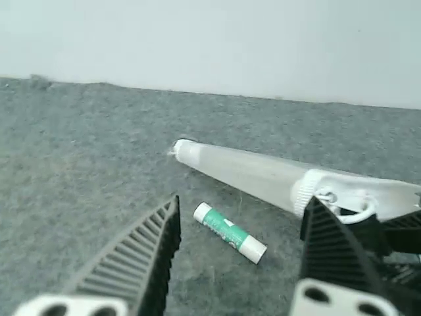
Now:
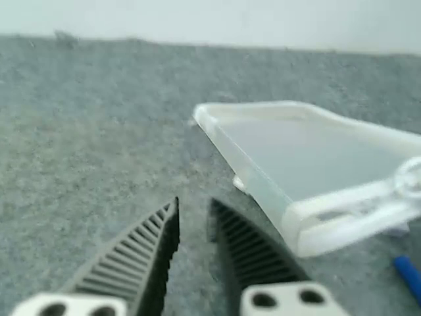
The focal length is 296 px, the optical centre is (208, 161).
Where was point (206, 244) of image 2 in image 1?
hidden
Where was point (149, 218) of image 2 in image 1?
on the gripper
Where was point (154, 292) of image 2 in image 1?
on the gripper
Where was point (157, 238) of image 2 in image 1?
on the gripper
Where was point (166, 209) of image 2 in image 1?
on the gripper
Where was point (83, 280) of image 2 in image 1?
on the gripper
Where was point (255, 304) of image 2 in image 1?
on the gripper
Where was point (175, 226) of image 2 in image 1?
on the gripper
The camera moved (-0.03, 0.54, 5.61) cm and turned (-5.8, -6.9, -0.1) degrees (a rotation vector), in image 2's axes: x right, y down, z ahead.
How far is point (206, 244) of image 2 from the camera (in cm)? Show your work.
In image 1: hidden, so can't triangulate
Depth by eye ~ 25.6 cm
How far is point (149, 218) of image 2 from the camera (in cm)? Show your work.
In image 1: it moves with the camera, so can't triangulate
Depth by eye ~ 10.9 cm
